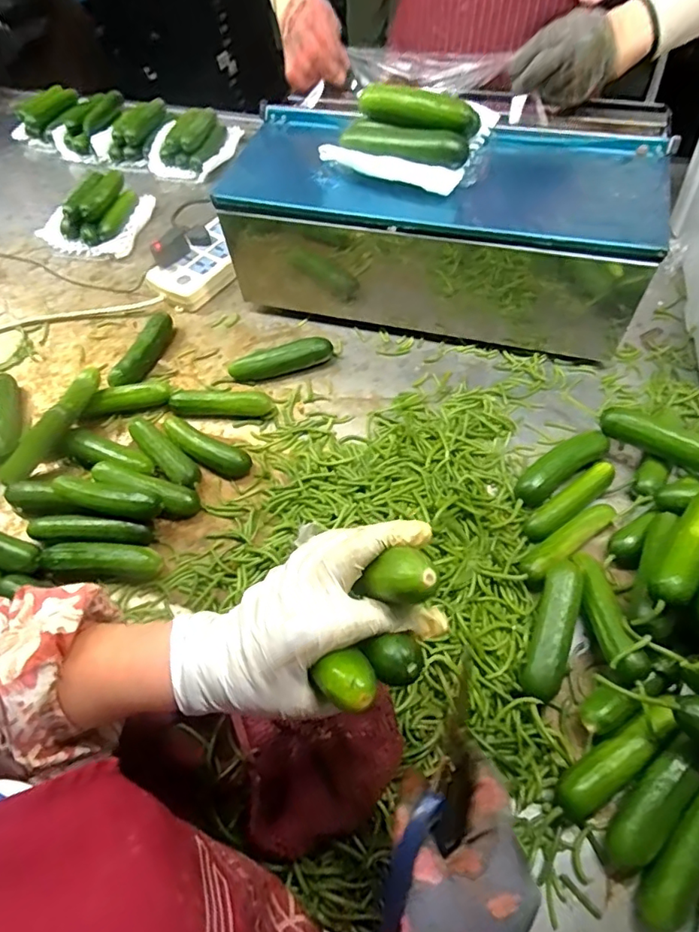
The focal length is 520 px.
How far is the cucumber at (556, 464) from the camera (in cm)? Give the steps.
Edges: (517, 497), (603, 433)
Actual span ≈ 11.3 cm
Span in the image = √((603 - 517)² + (497 - 433)²) = 107 px
Depth = focal length · actual span / span in the image = 520 · 11.3 / 107 = 54.9 cm
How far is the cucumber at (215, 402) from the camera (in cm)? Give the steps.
Edges: (168, 403), (275, 405)
Actual span ≈ 13.0 cm
Span in the image = √((275 - 168)² + (405 - 403)²) = 107 px
Depth = focal length · actual span / span in the image = 520 · 13.0 / 107 = 63.2 cm
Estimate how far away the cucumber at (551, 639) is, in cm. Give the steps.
Edges: (569, 561), (537, 698)
Actual span ≈ 12.3 cm
Span in the image = √((569 - 537)² + (698 - 561)²) = 141 px
Depth = focal length · actual span / span in the image = 520 · 12.3 / 141 = 45.4 cm
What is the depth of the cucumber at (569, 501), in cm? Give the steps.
Edges: (526, 536), (613, 466)
Actual span ≈ 11.4 cm
Span in the image = √((613 - 526)² + (536 - 466)²) = 112 px
Depth = focal length · actual span / span in the image = 520 · 11.4 / 112 = 52.9 cm
